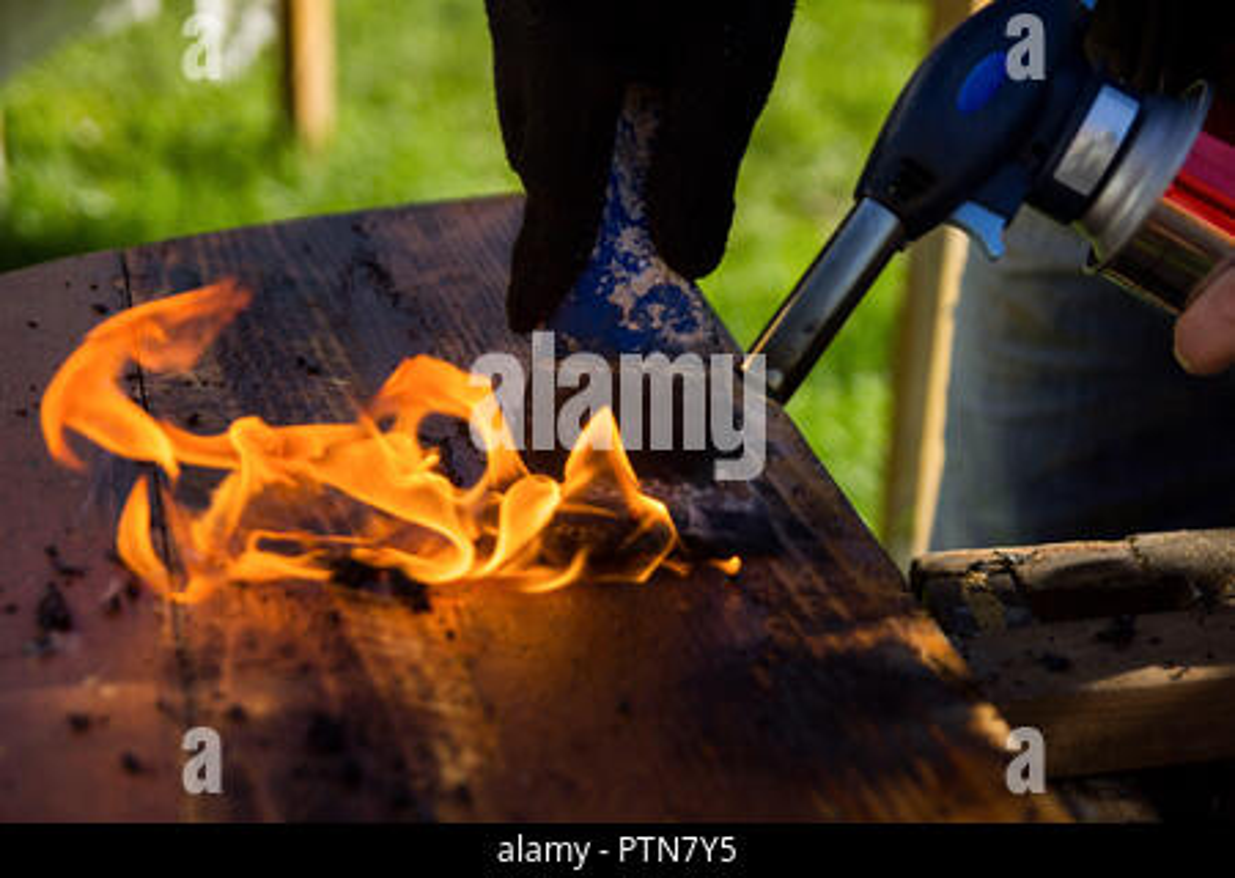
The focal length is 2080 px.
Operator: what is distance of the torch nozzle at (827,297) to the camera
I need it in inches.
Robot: ~23.6 in
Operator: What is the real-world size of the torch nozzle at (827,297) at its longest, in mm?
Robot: ~63 mm
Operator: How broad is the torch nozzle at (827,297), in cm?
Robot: ~1.7 cm
